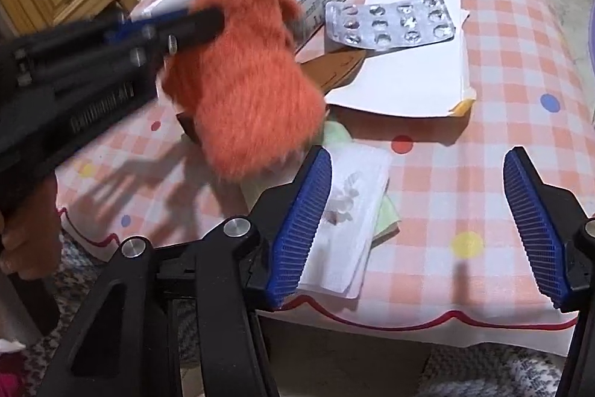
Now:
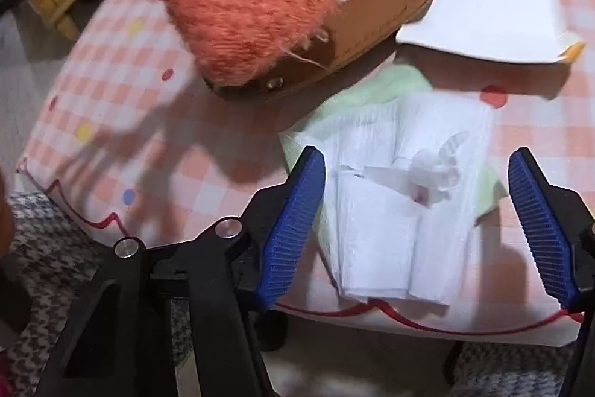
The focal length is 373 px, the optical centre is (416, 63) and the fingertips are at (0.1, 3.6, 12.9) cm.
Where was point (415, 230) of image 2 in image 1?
[328, 242]
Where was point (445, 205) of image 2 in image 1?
[347, 224]
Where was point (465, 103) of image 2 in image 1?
[374, 150]
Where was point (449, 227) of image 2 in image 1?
[351, 240]
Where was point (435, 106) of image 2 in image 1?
[348, 153]
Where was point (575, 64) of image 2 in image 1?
[472, 115]
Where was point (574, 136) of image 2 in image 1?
[466, 175]
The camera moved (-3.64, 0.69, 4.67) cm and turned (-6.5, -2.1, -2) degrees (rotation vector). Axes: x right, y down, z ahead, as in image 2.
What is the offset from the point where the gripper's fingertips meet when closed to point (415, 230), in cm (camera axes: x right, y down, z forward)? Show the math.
Match in image 1: (328, 242)
Lens distortion: too large to triangulate
Estimated depth ≈ 11.3 cm
Right of the camera ≈ 0.0 cm
Down from the camera ≈ 5.4 cm
Offset = (right, down, depth) − fingertips = (0.0, 5.4, 11.3) − (0.1, 3.6, 12.9) = (-0.1, 1.8, -1.6) cm
Is that point where the fingertips would close? maybe
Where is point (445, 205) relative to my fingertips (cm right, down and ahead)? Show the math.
Match in image 1: (347, 224)
Lens distortion: too large to triangulate
Estimated depth ≈ 11.6 cm
Right of the camera ≈ 0.9 cm
Down from the camera ≈ 4.7 cm
Offset = (right, down, depth) − fingertips = (0.9, 4.7, 11.6) − (0.1, 3.6, 12.9) = (0.8, 1.1, -1.3) cm
Is that point where the fingertips would close? yes
